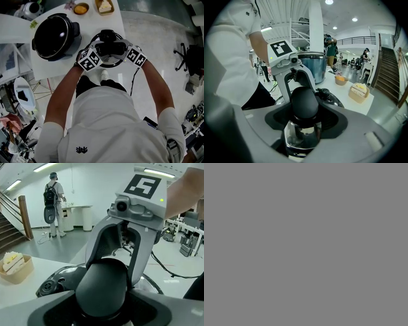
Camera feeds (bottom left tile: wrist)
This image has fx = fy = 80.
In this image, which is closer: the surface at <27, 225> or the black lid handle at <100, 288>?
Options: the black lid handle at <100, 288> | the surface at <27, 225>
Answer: the black lid handle at <100, 288>
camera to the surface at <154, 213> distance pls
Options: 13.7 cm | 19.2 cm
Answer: 13.7 cm
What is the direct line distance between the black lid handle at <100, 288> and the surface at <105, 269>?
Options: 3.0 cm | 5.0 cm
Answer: 3.0 cm
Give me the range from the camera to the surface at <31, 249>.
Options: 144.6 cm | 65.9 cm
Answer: 144.6 cm
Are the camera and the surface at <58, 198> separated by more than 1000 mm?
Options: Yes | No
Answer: Yes
